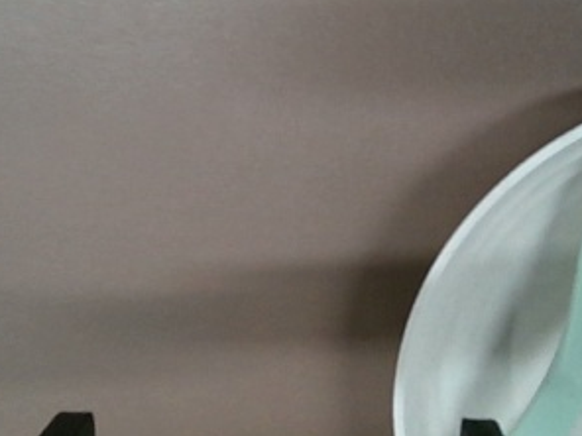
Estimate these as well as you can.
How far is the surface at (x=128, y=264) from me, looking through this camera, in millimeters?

254 millimeters

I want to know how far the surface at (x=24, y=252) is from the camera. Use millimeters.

255 millimeters

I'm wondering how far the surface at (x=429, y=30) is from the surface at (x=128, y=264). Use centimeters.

12.2 centimeters

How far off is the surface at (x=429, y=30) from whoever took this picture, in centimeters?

22.5 centimeters

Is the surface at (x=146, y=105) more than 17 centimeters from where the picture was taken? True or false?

true

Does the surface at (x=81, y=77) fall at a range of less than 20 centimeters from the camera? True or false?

false

